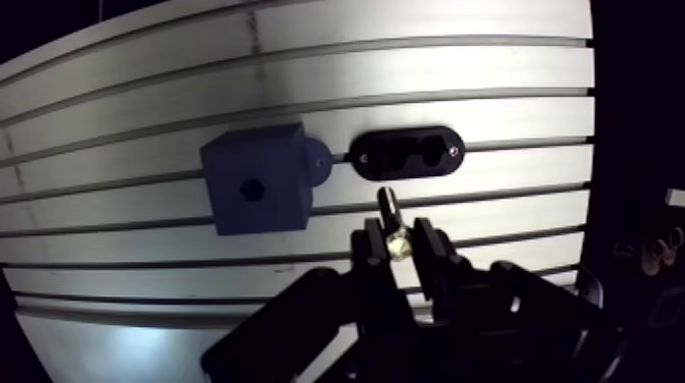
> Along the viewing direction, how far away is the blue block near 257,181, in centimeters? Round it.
Estimated at 30 cm.
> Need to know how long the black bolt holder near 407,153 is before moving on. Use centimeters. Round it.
I'd guess 11 cm.
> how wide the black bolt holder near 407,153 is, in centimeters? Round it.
4 cm
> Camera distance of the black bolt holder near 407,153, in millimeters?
Maybe 333 mm.
